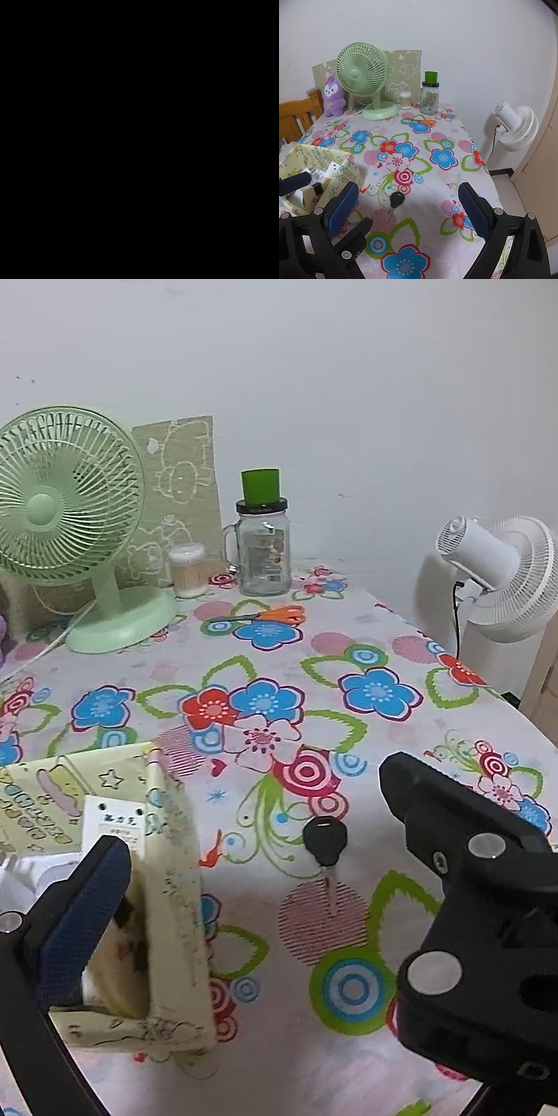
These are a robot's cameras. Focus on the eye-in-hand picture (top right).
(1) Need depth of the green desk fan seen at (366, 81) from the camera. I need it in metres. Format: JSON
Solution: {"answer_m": 0.397}
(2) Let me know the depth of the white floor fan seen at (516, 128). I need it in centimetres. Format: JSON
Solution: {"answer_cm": 56.4}
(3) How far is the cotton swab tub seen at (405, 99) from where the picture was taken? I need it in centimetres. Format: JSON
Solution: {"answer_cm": 59.5}
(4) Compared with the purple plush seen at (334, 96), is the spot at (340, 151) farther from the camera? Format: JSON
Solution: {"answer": false}
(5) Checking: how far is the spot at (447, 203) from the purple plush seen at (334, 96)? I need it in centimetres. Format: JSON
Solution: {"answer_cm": 63.6}
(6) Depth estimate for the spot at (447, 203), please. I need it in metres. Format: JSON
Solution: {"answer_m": 0.256}
